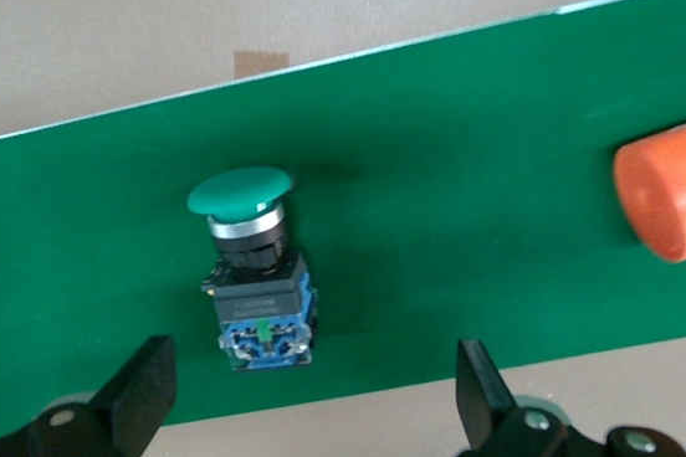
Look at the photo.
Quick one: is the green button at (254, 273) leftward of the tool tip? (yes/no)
yes
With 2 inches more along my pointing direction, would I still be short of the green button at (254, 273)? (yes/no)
no
